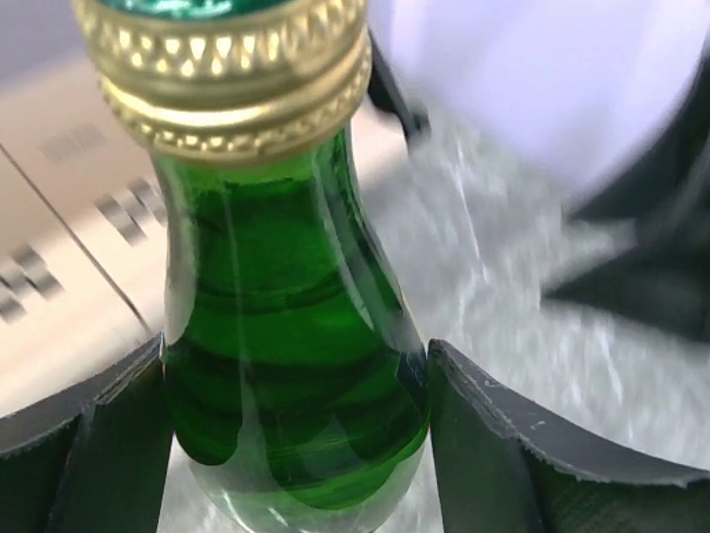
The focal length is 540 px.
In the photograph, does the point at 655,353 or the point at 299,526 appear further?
the point at 655,353

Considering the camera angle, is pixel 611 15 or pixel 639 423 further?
pixel 611 15

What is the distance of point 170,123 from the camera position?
71mm

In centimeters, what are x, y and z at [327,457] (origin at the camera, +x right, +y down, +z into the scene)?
(-0.6, 4.2, 11.6)

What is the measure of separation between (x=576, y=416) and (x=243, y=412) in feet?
1.607

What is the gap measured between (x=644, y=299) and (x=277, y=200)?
0.232m

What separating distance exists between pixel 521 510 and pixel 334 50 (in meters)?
0.067

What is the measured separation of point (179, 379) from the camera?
115 millimetres

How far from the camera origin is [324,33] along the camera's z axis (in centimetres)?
6.9

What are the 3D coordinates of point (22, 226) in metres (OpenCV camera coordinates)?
(-0.215, -0.026, 0.338)

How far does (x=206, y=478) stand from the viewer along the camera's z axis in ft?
0.418

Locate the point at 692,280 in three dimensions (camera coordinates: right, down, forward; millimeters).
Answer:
(149, 6, 243)

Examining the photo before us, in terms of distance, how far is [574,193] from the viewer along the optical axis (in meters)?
0.702

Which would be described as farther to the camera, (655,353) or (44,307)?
(655,353)

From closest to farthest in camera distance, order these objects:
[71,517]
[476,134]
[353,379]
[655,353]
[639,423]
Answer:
[71,517] → [353,379] → [639,423] → [655,353] → [476,134]

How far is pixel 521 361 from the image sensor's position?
555mm

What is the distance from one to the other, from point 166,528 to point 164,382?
397 mm

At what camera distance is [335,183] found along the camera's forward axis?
9.0 cm

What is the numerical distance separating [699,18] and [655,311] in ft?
1.351

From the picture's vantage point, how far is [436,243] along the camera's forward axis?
2.104 feet

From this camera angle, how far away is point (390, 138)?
403 mm

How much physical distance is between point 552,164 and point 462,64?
0.189 metres

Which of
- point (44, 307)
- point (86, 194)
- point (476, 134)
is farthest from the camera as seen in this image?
point (476, 134)
